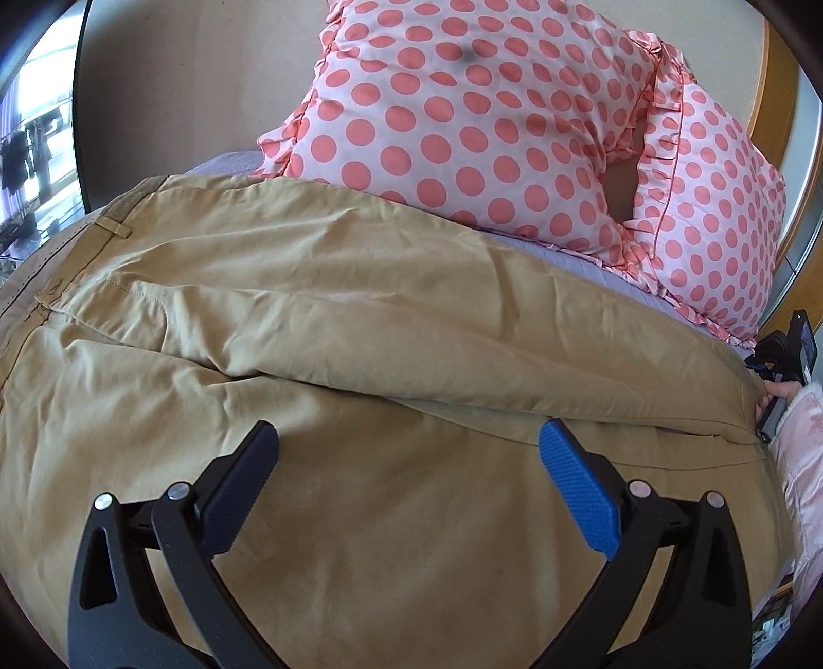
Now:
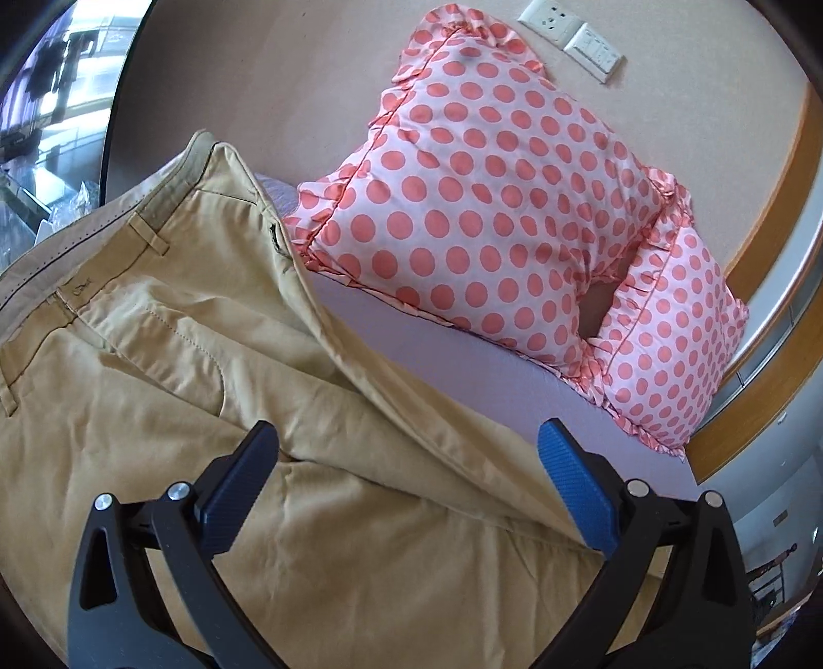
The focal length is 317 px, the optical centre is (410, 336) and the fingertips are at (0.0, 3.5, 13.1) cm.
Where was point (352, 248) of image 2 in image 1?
[318, 171]
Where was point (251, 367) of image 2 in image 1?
[190, 295]
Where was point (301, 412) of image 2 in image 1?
[240, 325]
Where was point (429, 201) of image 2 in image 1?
[385, 100]
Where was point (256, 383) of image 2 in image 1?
[195, 308]
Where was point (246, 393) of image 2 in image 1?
[185, 320]
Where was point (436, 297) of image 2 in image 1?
[424, 195]
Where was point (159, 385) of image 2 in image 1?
[108, 340]
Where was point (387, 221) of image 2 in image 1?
[345, 133]
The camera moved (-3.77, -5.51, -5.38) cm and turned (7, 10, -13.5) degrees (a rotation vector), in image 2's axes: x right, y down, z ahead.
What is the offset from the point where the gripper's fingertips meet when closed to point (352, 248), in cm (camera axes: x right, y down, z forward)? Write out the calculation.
Same point in image 1: (318, 171)
Lens distortion: too large to triangulate
Estimated depth ≈ 32.1 cm
Right of the camera ≈ -6.2 cm
Down from the camera ≈ -9.3 cm
Offset = (right, down, depth) - fingertips = (-6.2, -9.3, 32.1) - (0.0, 3.5, 13.1) = (-6.2, -12.8, 19.0) cm
Would closing now pinch that exact spot? no
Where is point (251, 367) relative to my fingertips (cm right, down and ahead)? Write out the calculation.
Same point in image 1: (190, 295)
Lens distortion: too large to triangulate
Estimated depth ≈ 17.8 cm
Right of the camera ≈ -9.9 cm
Down from the camera ≈ 1.9 cm
Offset = (right, down, depth) - fingertips = (-9.9, 1.9, 17.8) - (0.0, 3.5, 13.1) = (-9.9, -1.6, 4.7) cm
Would closing now pinch that exact spot? no
